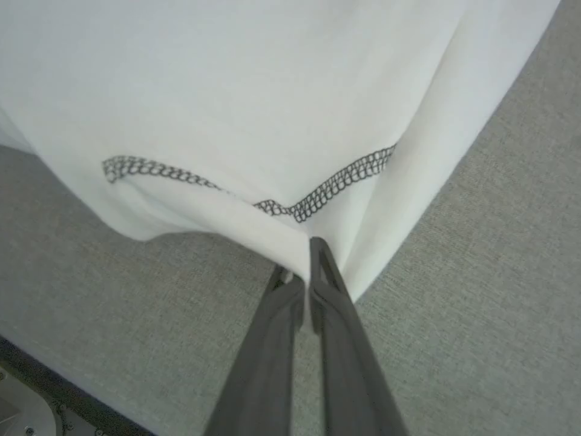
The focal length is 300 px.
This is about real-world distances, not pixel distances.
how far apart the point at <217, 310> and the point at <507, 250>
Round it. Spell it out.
five inches

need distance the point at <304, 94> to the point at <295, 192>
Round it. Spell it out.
two inches

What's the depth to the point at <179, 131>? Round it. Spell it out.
five inches

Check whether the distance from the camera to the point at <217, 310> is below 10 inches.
yes

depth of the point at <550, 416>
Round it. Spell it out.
five inches

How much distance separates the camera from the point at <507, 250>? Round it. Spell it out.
five inches

